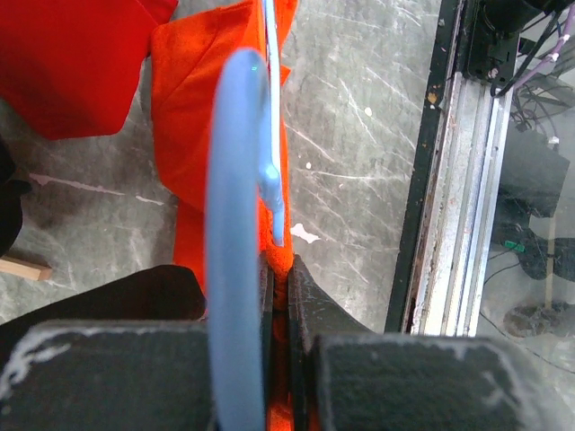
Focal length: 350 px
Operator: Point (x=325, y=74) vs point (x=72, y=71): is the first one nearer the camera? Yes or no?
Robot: No
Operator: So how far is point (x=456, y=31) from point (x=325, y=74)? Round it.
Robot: 0.21 metres
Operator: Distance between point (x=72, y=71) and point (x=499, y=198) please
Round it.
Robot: 0.50 metres
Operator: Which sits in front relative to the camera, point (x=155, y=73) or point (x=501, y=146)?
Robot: Point (x=155, y=73)
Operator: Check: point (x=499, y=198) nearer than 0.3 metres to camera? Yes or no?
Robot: No
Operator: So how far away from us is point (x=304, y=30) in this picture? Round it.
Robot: 0.44 metres
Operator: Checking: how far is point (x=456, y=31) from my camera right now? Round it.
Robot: 0.49 metres
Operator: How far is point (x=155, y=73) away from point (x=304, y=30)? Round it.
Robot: 0.19 metres
